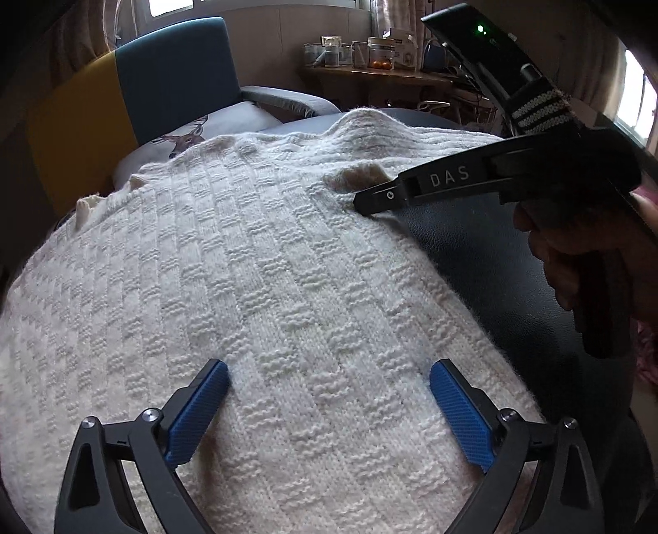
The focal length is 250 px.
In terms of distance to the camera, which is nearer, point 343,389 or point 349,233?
point 343,389

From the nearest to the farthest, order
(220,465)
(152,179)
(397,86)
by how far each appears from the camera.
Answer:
(220,465) → (152,179) → (397,86)

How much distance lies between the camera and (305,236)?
6.06 inches

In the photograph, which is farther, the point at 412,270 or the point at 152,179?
the point at 152,179

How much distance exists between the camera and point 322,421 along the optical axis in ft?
0.313

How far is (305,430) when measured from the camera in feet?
0.305

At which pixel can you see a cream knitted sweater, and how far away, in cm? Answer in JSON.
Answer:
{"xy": [230, 287], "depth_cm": 13.3}

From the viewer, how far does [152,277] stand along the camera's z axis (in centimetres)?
14.0

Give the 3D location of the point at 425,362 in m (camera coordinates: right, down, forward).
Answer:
(0.046, 0.036, 0.109)

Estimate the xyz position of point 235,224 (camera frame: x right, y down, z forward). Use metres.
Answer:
(-0.064, -0.044, 0.165)

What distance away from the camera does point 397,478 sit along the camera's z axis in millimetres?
77

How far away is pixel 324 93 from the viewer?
993 mm

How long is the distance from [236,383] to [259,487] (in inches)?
1.92

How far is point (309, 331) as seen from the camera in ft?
0.391

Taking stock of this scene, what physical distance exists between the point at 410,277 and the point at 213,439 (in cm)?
12.9

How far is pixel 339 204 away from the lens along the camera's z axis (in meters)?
0.173

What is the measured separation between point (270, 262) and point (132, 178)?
245 mm

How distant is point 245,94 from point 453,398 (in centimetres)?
92.4
